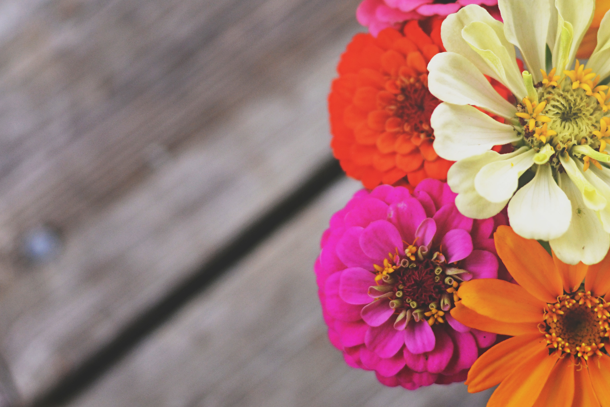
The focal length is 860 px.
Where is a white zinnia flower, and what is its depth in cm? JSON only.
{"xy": [572, 115], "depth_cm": 23.1}
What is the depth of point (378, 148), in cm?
23.1
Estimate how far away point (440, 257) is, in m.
0.22
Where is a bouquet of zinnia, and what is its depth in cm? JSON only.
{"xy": [570, 127], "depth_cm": 22.9}
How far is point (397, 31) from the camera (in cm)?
23.3
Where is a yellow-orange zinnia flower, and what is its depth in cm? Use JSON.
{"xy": [577, 340], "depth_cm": 22.0}
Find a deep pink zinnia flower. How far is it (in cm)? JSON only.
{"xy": [404, 282], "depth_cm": 22.0}
